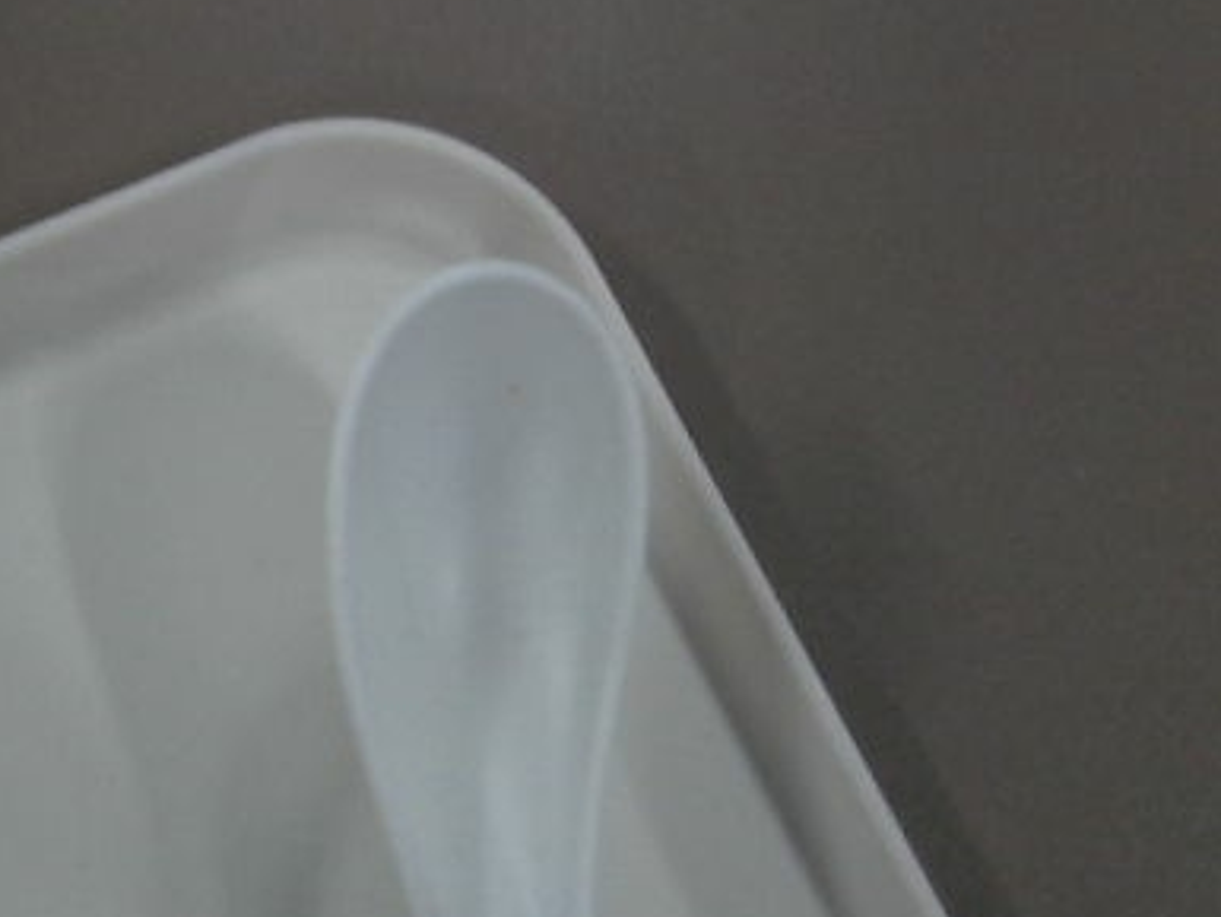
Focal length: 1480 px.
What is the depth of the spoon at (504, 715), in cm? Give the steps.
Actual size ≈ 3.4 cm
Edge pixels: (350, 715), (620, 715)
Size in the image = 620 - 350 = 270 px
Distance from the camera = focal length × actual size / size in the image = 1480 × 3.4 / 270 = 18.6 cm
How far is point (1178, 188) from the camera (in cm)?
21.9
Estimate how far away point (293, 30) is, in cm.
21.2
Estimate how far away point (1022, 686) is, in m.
0.197
